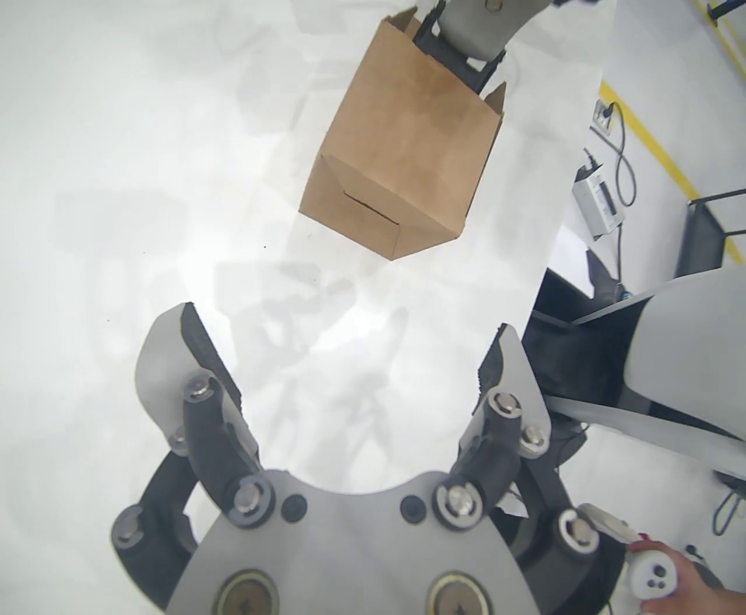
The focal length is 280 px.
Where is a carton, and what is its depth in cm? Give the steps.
Pixel: (407, 152)
Edge pixels: (340, 105), (482, 174)
Size in the image = √((482 - 340)² + (174 - 105)²) = 158 px
Actual size ≈ 8.1 cm
Distance from the camera = focal length × actual size / size in the image = 280 × 8.1 / 158 = 14.4 cm
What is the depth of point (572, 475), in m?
1.135
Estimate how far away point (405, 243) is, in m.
0.182
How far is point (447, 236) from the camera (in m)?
0.149
